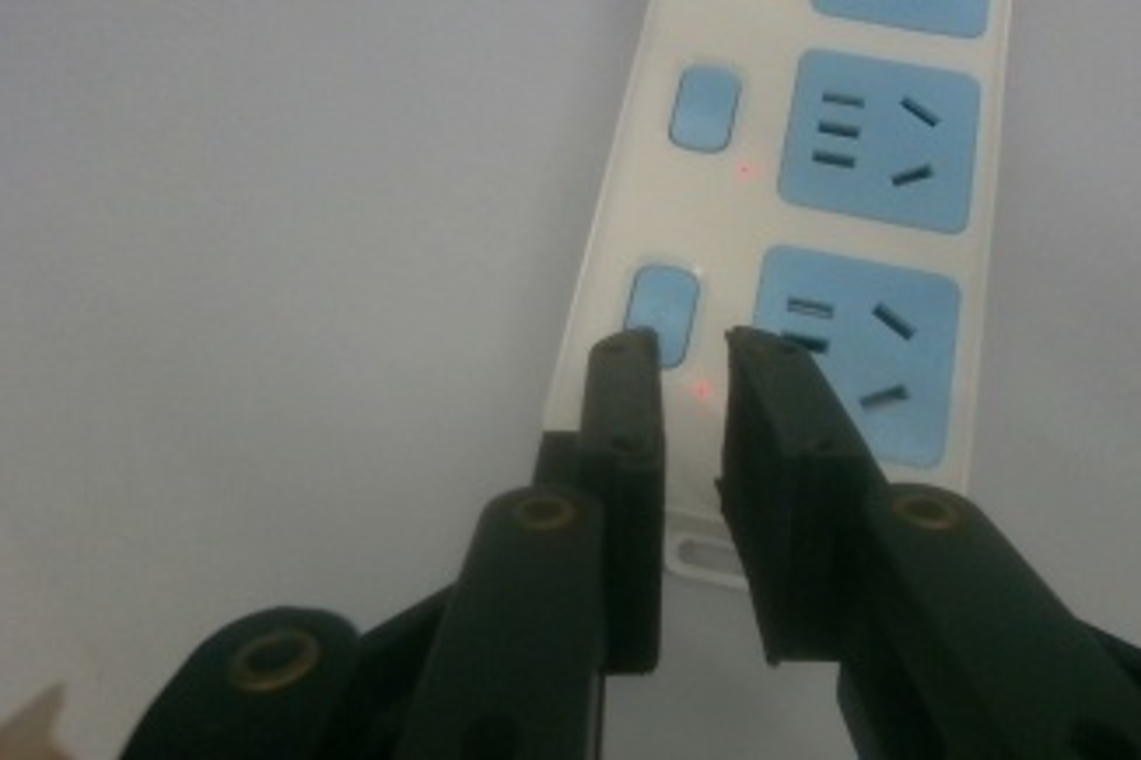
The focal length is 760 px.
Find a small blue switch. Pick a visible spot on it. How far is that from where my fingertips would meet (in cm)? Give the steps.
Where the fingertips would meet: pixel (685, 383), depth ~ 11.2 cm
Small blue switch: pixel (666, 288), depth ~ 13.5 cm
Forward = object depth - fingertip depth = 13.5 - 11.2 = 2.3 cm
Right of the fingertips ~ -0.2 cm
Down from the fingertips ~ -1.5 cm
Straight-line distance = sqrt(forward**2 + right**2 + down**2) = sqrt(2.3**2 + (-0.2)**2 + (-1.5)**2) = 2.8 cm
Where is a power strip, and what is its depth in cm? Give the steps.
Location: (799, 190)
Opposite edges: (596, 226), (986, 263)
Size in the image = sqrt((986 - 596)**2 + (263 - 226)**2) = 392 px
Physical size ~ 7.0 cm
Distance = focal length * physical size / size in the image = 760 * 7.0 / 392 = 13.6 cm
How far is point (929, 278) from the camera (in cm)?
13.4
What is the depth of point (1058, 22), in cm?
18.6
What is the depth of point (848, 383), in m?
0.129
